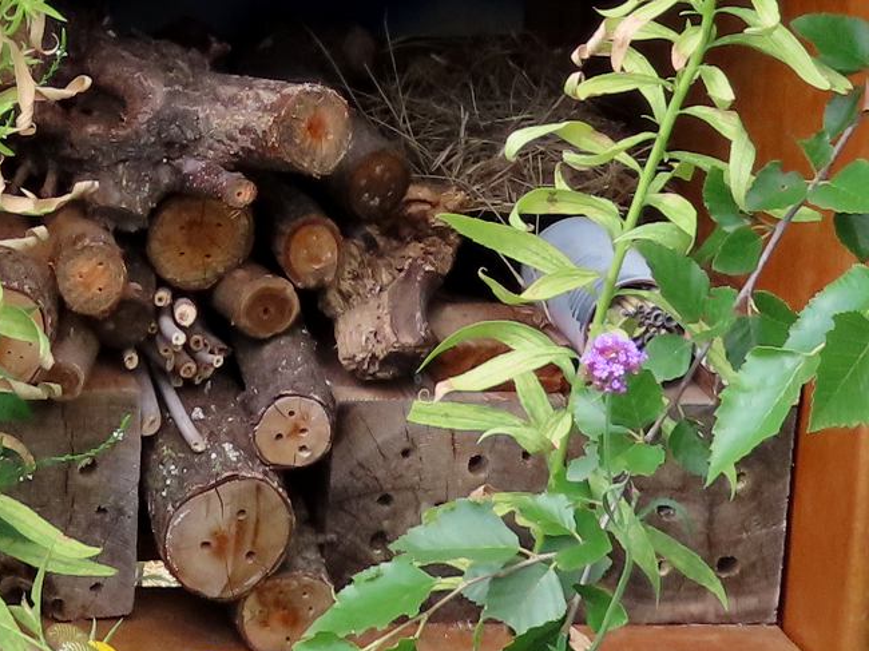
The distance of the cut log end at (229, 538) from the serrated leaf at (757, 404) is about 1.8 feet.
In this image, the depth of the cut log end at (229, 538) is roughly 4.8 feet.
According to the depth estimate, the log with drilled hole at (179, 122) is 4.8 feet from the camera.
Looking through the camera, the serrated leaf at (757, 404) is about 3.2 feet away.
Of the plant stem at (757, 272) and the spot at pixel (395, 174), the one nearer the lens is the plant stem at (757, 272).
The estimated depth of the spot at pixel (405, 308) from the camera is 5.0 feet.
